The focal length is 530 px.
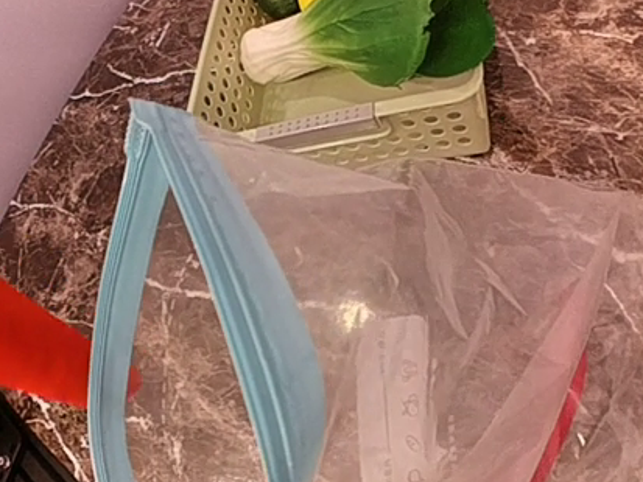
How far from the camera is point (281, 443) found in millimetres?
81

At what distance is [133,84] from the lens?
0.581 meters

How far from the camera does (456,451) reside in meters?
0.259

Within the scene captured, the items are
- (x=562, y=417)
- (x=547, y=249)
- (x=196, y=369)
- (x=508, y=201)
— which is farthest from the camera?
(x=196, y=369)

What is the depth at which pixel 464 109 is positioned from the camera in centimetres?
30.1

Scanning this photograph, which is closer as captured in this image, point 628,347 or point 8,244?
point 628,347

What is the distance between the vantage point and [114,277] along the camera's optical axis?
0.425ft

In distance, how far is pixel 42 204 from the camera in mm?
575

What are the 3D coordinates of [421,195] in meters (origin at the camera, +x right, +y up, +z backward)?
(0.065, 0.030, -0.347)

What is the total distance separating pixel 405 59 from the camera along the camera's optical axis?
0.904 ft

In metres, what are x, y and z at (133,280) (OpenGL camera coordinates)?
(-0.049, -0.010, -0.132)

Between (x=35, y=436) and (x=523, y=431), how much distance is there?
17.09 inches

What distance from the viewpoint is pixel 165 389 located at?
15.41 inches

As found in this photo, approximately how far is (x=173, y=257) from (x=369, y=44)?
0.248 metres

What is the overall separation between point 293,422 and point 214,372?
313 millimetres

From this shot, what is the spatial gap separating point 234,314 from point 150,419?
0.347m

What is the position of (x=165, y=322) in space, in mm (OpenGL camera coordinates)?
(-127, -66, -418)

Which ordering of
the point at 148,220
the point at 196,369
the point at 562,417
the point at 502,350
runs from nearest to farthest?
the point at 148,220 < the point at 562,417 < the point at 502,350 < the point at 196,369

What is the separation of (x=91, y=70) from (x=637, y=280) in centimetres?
66.5

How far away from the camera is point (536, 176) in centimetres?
33.1

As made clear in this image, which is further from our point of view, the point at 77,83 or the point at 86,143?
the point at 77,83

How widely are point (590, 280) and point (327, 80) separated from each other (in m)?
0.260

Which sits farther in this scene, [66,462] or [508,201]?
[66,462]
